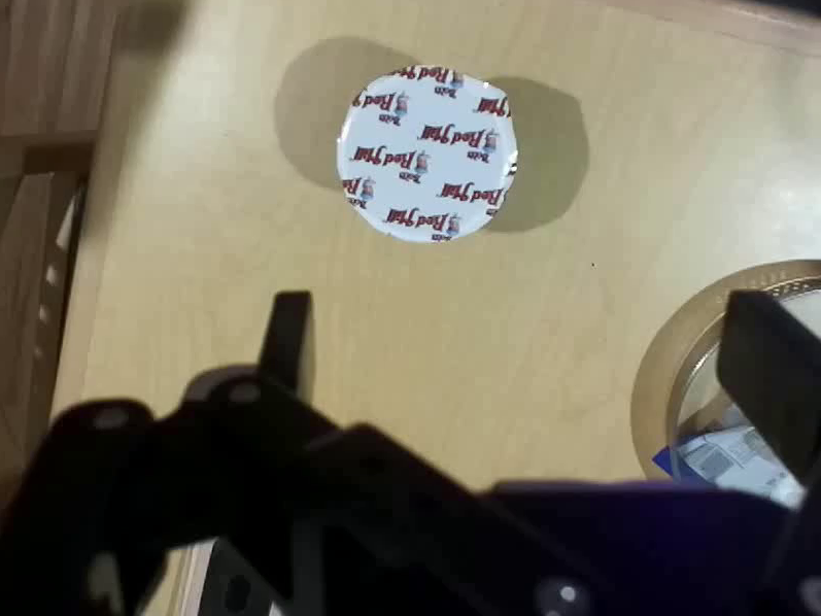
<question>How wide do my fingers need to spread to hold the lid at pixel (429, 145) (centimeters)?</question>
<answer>9.6 centimeters.</answer>
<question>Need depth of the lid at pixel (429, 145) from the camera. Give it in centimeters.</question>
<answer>40.8 centimeters.</answer>
